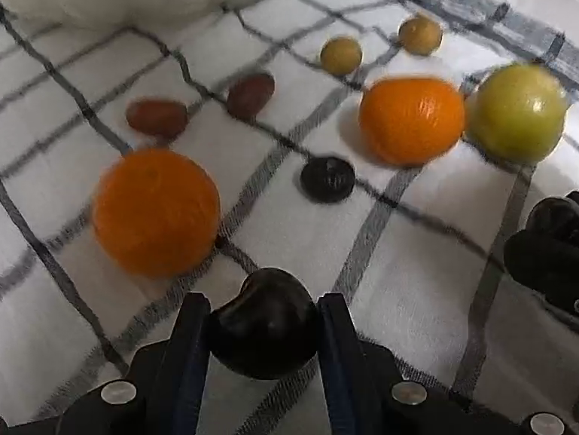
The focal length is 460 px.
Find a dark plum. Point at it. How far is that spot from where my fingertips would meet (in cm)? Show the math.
Where the fingertips would meet: pixel (261, 308), depth ≈ 13.1 cm
Dark plum: pixel (264, 334), depth ≈ 10.5 cm
Forward = object depth - fingertip depth = 10.5 - 13.1 = -2.6 cm
Right of the fingertips ≈ 0.1 cm
Down from the fingertips ≈ 0.0 cm
Total distance = √(forward² + right² + down²) = √((-2.6)² + 0.1² + 0.0²) = 2.6 cm
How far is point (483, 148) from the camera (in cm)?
20.9
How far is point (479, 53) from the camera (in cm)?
27.4
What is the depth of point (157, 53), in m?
0.26
